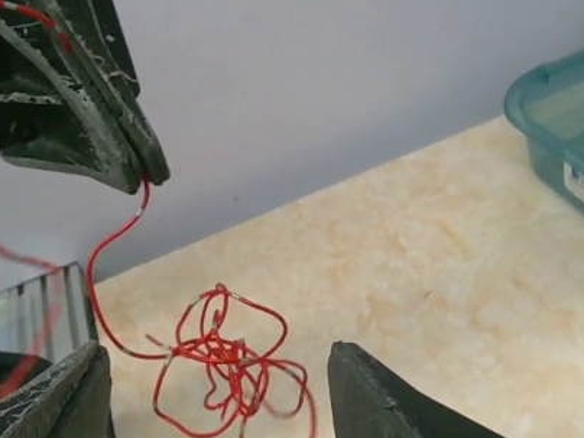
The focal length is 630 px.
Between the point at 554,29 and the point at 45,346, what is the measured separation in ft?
2.338

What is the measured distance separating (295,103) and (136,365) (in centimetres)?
34.6

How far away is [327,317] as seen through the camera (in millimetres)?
600

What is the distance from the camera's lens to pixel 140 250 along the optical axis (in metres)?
0.767

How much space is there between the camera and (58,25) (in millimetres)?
177

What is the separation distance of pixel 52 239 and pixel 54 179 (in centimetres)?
7.9

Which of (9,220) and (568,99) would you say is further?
(568,99)

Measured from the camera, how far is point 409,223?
676 mm

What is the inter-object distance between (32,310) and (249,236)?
266 millimetres

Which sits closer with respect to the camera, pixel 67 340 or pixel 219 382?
pixel 219 382

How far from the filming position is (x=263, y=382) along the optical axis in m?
0.550

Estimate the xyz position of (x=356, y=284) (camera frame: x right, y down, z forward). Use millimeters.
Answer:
(62, 65, 626)

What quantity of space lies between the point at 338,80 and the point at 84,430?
66.5 cm

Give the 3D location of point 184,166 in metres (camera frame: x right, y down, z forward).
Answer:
(-0.127, -0.060, 0.730)

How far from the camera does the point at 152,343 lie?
0.619 m

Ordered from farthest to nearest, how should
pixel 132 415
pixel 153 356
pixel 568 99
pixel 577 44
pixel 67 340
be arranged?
1. pixel 577 44
2. pixel 568 99
3. pixel 67 340
4. pixel 153 356
5. pixel 132 415

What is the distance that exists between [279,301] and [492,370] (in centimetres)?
21.2

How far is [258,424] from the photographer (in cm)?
52.2

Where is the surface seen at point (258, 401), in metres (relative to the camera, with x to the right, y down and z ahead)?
(-0.031, 0.161, 0.540)

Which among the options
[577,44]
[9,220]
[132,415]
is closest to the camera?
[132,415]

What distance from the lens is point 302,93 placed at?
0.734 meters

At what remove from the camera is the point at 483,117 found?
84.7 cm

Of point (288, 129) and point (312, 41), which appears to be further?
point (288, 129)
